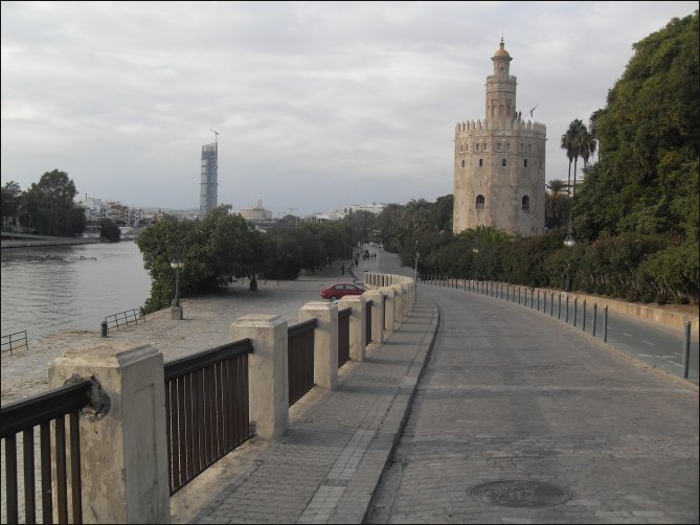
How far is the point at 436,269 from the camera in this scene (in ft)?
261

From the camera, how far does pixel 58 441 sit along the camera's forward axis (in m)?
4.20

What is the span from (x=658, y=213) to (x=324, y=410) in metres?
26.0

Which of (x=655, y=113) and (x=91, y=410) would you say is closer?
(x=91, y=410)

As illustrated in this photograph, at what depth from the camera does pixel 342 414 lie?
8547 millimetres

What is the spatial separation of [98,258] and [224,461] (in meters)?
18.6

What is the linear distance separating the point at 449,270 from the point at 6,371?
5658 cm

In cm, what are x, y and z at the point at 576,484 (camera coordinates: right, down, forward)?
(179, 176, 552)

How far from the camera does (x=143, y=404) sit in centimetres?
453

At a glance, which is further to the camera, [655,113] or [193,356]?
[655,113]

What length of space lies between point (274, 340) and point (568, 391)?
491 cm

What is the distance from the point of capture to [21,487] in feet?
31.8

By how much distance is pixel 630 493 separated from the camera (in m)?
4.80

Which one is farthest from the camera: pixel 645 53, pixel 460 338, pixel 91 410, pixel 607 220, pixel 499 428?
pixel 607 220

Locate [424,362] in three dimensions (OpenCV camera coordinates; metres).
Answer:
(1.41, 1.89, 13.20)

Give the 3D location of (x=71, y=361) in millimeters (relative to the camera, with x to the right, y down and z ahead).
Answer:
(-1722, 612, 4309)

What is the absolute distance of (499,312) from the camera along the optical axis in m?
28.6

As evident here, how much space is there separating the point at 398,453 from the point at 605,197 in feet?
113

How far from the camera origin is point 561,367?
12836 mm

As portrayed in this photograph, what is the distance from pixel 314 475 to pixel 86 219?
7.56 m

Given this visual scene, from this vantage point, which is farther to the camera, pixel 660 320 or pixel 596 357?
pixel 596 357

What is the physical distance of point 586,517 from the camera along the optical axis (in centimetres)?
470

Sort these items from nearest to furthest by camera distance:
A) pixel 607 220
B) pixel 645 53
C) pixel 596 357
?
pixel 596 357, pixel 645 53, pixel 607 220
